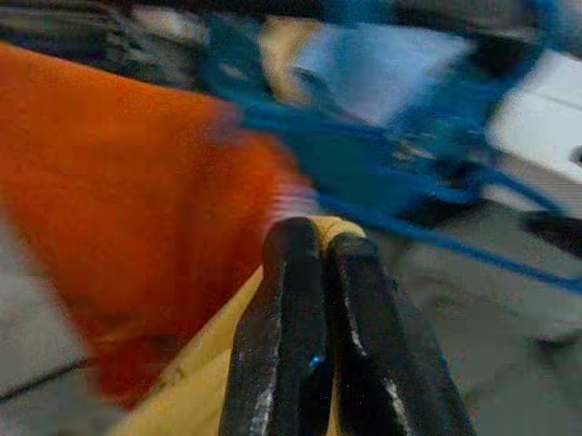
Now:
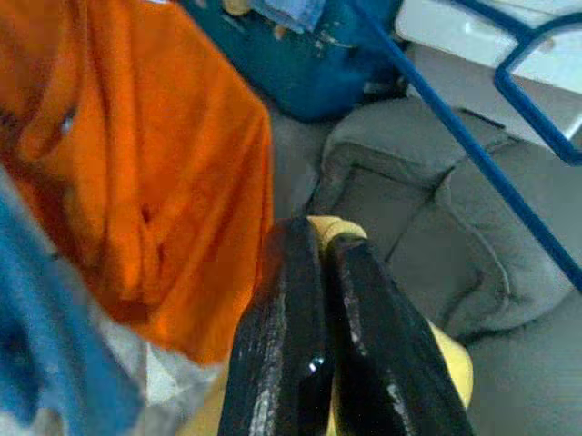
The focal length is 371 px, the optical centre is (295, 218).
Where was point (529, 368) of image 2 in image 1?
out of view
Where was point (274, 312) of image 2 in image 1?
on the gripper
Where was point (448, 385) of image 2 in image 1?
on the gripper
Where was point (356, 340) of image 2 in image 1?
on the gripper
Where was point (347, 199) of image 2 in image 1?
hidden
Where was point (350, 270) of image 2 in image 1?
on the gripper
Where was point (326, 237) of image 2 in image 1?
on the gripper
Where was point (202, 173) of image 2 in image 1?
hidden
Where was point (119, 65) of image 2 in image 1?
hidden
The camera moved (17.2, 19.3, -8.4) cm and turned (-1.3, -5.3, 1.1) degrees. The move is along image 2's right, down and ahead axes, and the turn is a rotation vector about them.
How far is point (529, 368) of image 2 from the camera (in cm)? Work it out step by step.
Match in image 1: out of view, so can't triangulate
Depth by eye ≈ 46.2 cm
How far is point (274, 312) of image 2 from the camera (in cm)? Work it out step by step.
Match in image 1: it moves with the camera, so can't triangulate
Depth by eye ≈ 6.4 cm
